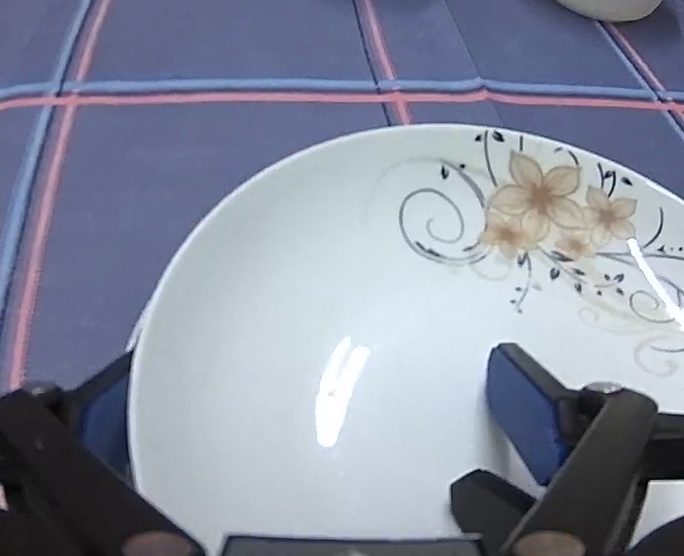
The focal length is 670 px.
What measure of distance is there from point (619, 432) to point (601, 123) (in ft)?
0.819

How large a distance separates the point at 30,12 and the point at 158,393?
28.2 centimetres

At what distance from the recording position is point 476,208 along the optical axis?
0.614ft

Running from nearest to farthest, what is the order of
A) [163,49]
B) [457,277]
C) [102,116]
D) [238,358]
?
1. [238,358]
2. [457,277]
3. [102,116]
4. [163,49]

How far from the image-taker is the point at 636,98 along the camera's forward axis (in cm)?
32.2

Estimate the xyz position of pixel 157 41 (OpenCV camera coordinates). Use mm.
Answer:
(-92, -115, 306)

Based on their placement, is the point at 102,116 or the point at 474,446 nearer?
the point at 474,446

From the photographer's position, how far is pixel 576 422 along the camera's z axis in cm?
10.8

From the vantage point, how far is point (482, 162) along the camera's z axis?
0.186m

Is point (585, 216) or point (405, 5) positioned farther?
point (405, 5)

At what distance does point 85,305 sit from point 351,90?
0.514 feet

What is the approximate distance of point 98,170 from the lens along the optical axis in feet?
0.804

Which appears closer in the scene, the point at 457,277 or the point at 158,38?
the point at 457,277

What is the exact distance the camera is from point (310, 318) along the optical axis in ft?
0.548

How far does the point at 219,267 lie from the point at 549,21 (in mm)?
299

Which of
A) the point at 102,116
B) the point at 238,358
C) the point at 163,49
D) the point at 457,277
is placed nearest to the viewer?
the point at 238,358

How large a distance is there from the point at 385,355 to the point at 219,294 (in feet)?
0.154

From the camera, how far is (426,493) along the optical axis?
0.503 feet

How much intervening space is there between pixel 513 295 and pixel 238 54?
19.1 centimetres

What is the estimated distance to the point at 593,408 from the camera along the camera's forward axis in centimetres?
10.7

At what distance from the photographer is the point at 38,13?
0.314 metres

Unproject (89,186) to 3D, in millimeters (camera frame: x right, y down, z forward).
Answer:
(-96, -33, 239)

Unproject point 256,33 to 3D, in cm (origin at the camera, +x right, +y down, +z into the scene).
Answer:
(-4.4, -12.3, 31.9)
